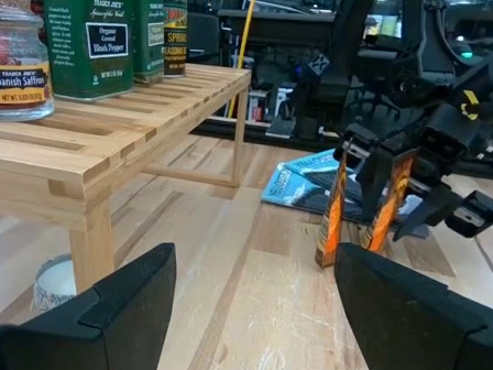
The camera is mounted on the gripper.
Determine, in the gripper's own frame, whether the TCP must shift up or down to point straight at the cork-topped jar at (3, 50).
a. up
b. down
a.

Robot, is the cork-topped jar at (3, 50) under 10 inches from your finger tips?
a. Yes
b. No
a.

